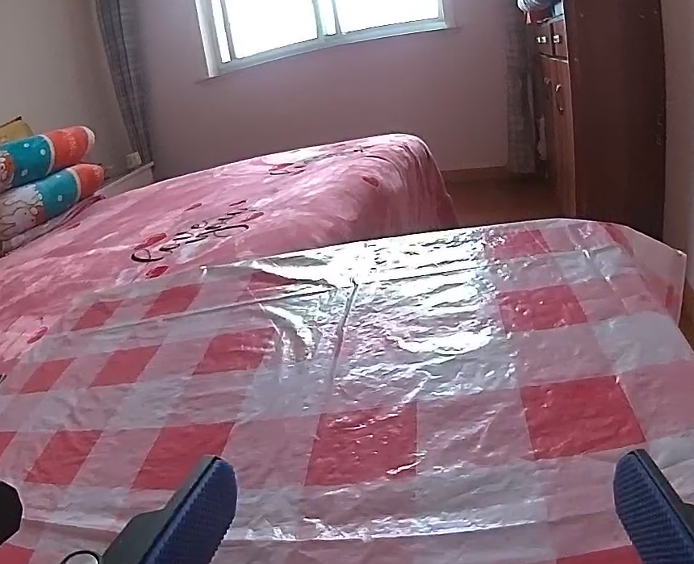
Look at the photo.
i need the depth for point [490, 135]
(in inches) 98.0 inches.
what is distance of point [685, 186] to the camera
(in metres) 1.160 metres.
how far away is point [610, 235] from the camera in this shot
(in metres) 0.399 metres.
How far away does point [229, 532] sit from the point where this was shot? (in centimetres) 21.7 centimetres.
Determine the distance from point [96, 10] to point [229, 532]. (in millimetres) 3385 millimetres.
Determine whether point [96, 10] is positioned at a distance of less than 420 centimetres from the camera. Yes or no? Yes.
